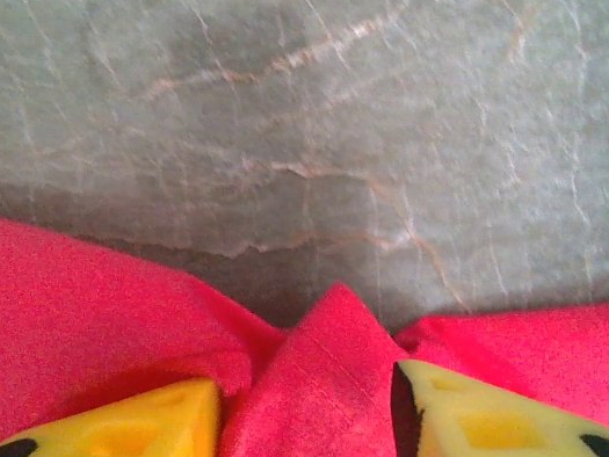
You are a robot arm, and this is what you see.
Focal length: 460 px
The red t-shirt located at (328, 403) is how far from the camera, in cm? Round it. Approximately 10 centimeters.
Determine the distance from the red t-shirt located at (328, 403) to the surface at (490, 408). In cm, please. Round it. Approximately 4 centimeters.
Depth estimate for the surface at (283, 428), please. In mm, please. Approximately 97 millimeters.
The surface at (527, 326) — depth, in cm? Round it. Approximately 13 centimeters.
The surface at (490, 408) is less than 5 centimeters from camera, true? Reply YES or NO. NO.
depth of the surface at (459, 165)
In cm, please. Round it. Approximately 12 centimeters.
